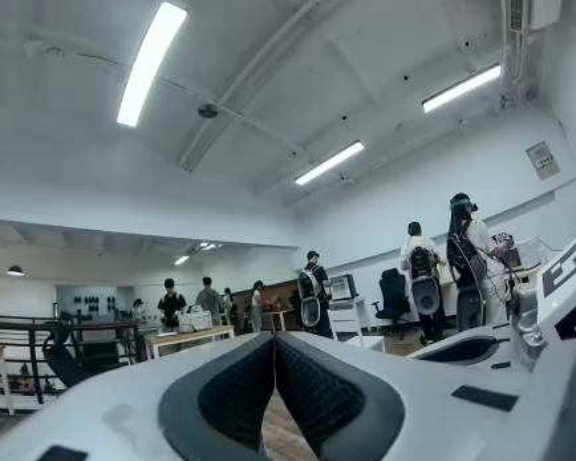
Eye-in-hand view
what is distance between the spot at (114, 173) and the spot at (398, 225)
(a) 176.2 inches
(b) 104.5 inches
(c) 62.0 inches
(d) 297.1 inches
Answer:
a
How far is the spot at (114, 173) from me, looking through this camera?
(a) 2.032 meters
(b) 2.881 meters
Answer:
a
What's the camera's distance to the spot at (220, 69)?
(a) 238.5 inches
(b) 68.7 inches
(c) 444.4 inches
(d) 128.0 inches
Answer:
b
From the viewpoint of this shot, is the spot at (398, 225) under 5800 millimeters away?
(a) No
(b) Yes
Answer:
b
